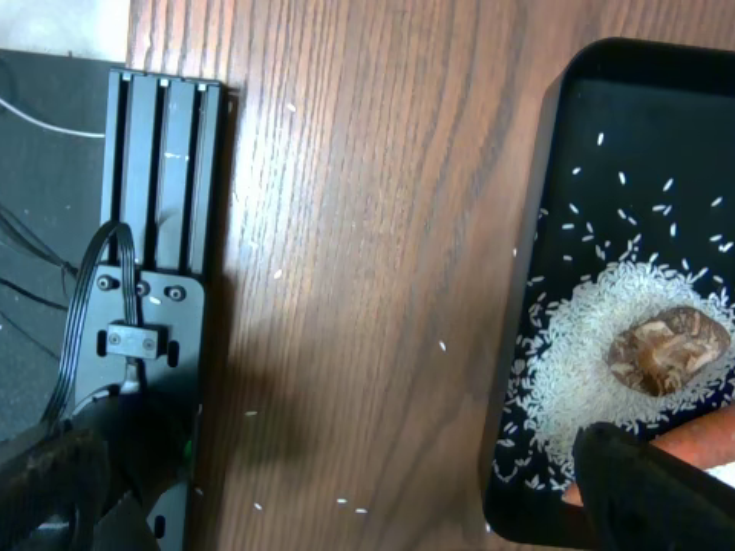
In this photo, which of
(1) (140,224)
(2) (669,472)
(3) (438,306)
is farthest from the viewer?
(3) (438,306)

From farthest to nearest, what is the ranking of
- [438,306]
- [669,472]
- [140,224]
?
1. [438,306]
2. [140,224]
3. [669,472]

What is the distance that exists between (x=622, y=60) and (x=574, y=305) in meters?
0.13

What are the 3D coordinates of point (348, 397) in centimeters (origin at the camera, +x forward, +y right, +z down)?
(30.9, -1.2, 7.6)

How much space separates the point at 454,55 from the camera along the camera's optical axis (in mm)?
275

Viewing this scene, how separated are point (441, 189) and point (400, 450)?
16.5 centimetres

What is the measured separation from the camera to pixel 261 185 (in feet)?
0.93

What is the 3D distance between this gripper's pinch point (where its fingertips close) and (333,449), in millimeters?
233

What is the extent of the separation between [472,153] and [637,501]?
0.760ft

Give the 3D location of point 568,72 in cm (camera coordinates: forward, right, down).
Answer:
(26.0, 10.3, -10.4)

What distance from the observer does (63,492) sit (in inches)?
3.07

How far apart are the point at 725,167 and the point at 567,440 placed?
0.18m

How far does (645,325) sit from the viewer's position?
291 millimetres

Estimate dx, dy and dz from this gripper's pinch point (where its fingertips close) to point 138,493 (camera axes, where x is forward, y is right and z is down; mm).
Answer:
(144, -108, 74)

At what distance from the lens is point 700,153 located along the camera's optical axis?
0.936 feet

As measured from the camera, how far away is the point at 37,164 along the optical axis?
0.82 meters

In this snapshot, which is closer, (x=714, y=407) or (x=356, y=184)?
(x=356, y=184)

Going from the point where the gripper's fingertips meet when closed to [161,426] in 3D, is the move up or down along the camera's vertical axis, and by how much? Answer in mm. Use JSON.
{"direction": "down", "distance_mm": 50}

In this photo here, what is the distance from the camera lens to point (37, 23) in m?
0.79

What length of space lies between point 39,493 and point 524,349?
273mm

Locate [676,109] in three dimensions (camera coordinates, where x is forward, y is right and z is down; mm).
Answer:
(280, 169, -91)

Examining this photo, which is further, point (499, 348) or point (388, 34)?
point (499, 348)

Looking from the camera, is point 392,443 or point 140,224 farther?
point 392,443

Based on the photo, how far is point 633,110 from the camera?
27.9cm

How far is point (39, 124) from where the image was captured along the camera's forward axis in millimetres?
807

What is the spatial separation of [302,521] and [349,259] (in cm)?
17.6

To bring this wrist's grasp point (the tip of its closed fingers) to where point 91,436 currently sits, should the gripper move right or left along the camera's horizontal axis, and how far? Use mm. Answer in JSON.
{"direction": "left", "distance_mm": 45}
